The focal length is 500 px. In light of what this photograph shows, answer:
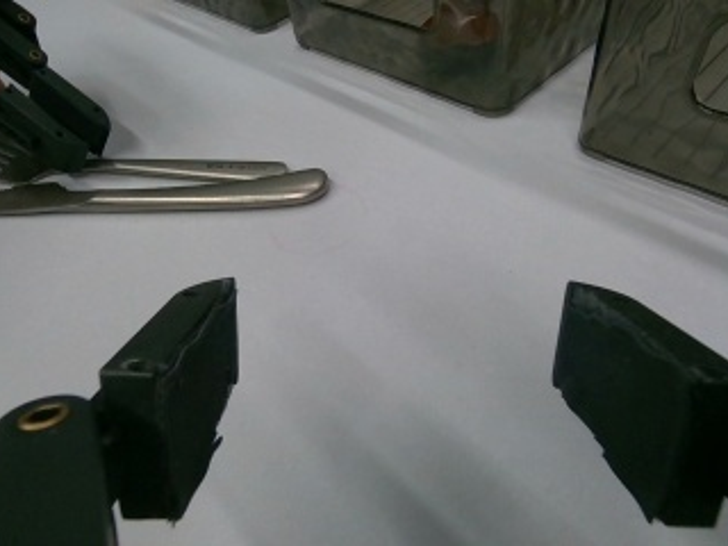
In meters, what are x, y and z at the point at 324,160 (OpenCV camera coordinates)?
(-0.018, -0.050, 0.220)

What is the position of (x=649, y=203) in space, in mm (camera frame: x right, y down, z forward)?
(100, -24, 176)

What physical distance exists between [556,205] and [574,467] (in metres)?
0.094

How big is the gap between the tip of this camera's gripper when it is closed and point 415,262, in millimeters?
64

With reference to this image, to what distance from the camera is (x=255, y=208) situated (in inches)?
8.11

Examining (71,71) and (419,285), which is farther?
(71,71)

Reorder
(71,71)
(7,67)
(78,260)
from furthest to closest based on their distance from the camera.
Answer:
1. (71,71)
2. (7,67)
3. (78,260)

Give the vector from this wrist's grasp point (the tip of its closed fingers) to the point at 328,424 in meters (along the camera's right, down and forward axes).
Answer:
(-0.015, 0.037, 0.028)

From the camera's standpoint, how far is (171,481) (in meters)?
0.066

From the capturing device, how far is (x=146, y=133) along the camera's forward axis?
0.260 m

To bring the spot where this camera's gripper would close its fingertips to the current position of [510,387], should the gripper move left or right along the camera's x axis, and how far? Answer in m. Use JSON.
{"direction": "right", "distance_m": 0.036}

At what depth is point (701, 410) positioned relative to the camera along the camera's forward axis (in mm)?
66

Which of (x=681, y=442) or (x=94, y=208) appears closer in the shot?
(x=681, y=442)

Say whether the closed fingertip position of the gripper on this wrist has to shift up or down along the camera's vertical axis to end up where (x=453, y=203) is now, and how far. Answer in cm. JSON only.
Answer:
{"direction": "up", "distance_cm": 3.3}

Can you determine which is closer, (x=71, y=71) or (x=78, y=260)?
(x=78, y=260)

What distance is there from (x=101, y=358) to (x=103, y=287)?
0.034 m

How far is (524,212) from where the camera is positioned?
0.595 ft

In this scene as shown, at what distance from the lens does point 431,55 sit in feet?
0.738

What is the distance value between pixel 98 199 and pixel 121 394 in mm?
186

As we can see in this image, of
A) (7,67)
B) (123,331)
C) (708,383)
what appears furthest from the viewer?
(7,67)

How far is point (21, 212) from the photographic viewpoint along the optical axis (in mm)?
227

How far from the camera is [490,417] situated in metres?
0.135

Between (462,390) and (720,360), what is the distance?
78mm

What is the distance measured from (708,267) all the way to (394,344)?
10.0 centimetres

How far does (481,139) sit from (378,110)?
54mm

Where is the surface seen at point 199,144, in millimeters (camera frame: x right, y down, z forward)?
(-82, -64, 244)

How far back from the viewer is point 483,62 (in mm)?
209
